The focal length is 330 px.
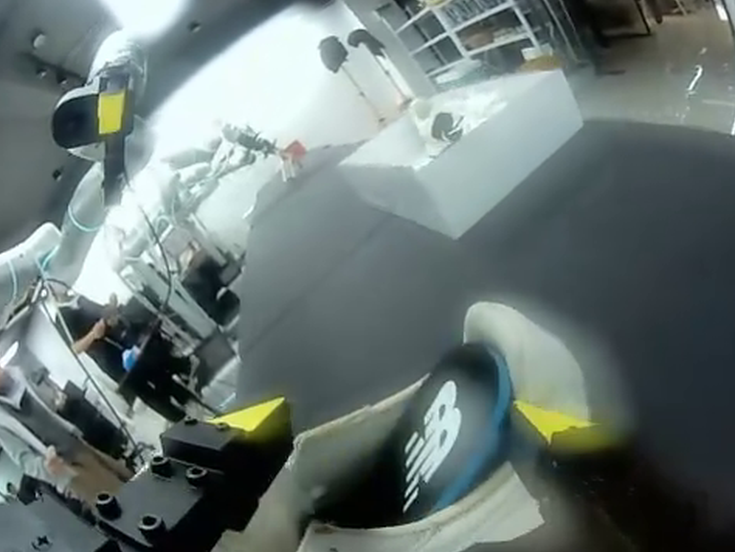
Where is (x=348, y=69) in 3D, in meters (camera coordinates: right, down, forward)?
(-0.356, -2.967, 4.033)

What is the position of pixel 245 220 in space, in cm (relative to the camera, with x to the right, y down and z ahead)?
(-164.3, -73.7, 415.2)

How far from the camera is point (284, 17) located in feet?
11.439

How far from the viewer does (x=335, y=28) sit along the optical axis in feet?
12.399

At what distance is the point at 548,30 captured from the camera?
2.173 meters

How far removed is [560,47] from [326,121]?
3163 millimetres

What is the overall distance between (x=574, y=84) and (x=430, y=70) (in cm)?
270.3

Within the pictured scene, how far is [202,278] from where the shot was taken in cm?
309.8

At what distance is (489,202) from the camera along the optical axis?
371mm

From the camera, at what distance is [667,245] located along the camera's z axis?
0.178 meters

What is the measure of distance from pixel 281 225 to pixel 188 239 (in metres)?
3.149

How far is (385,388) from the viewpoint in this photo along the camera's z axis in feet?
0.929

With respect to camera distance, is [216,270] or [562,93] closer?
[562,93]

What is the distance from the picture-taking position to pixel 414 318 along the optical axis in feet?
1.068

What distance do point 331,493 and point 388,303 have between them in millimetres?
263

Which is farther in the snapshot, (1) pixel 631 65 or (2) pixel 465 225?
(1) pixel 631 65

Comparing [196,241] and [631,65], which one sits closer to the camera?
[631,65]

